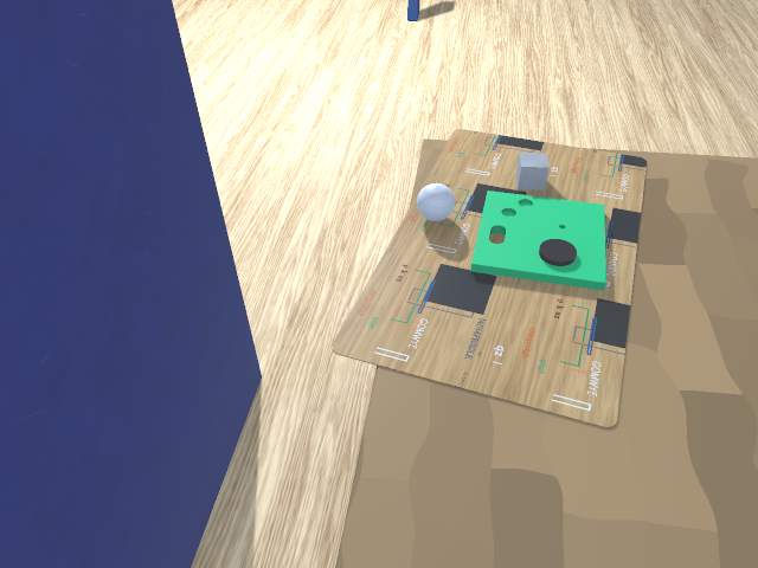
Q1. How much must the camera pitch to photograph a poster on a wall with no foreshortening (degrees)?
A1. ~43 deg

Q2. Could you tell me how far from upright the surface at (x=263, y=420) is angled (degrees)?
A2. ~90 deg

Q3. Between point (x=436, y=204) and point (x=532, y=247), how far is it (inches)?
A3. ~5 inches

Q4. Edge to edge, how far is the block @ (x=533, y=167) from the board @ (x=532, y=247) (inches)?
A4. ~1 inch

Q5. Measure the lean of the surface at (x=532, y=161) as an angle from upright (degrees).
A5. ~88 deg

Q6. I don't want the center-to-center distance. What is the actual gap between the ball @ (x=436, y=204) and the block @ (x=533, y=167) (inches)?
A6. ~4 inches

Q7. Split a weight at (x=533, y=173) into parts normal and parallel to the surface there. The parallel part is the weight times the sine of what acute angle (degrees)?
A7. ~88 deg

